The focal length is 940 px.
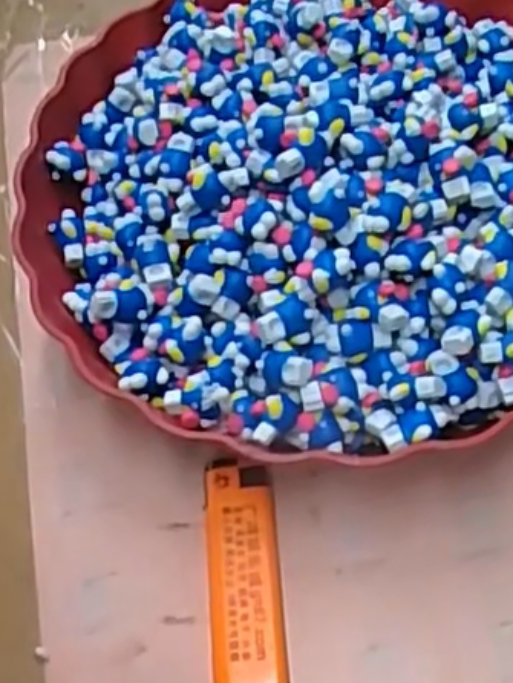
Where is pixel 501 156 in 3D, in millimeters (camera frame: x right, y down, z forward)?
(94, -71, 355)

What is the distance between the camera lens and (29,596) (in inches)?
12.91

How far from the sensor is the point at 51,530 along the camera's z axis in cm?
34.1

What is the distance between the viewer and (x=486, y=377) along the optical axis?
316mm

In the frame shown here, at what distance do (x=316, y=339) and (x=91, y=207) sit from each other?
120mm

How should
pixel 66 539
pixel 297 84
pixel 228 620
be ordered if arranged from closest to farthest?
pixel 228 620, pixel 66 539, pixel 297 84

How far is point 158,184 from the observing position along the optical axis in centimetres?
36.1

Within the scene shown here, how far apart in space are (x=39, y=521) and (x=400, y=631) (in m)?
0.133

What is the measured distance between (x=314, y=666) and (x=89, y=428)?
4.90 inches

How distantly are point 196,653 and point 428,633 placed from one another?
76 millimetres

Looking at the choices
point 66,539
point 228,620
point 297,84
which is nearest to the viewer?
point 228,620

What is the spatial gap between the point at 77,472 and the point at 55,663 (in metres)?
0.069

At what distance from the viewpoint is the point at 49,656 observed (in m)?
0.317

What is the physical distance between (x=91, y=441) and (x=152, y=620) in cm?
7.4

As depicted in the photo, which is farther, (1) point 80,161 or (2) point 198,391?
(1) point 80,161

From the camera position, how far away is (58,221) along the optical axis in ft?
1.216

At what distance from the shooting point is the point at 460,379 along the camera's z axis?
0.309 meters

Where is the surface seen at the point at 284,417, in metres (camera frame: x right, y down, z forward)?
(0.009, 0.025, 0.317)

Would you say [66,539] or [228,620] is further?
[66,539]

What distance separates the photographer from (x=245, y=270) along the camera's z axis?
337 millimetres

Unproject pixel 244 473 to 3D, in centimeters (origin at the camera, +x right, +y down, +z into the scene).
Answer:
(-0.4, 4.6, 33.4)

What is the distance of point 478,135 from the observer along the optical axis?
35.1cm
